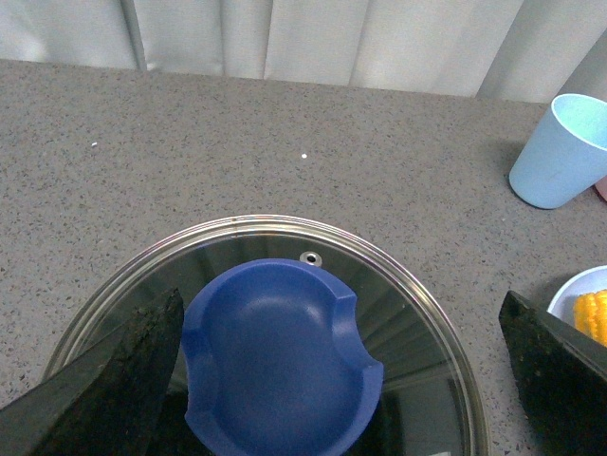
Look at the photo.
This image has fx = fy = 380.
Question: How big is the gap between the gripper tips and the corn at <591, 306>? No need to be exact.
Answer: 245 mm

